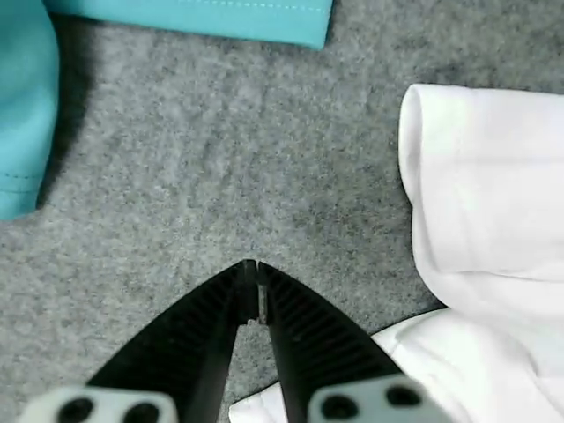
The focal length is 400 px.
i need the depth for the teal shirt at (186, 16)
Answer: 5 inches
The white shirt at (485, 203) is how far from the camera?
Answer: 6 inches
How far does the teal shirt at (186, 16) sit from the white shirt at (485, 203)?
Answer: 5 inches
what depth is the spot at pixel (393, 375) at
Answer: 3 inches
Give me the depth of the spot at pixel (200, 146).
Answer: 6 inches
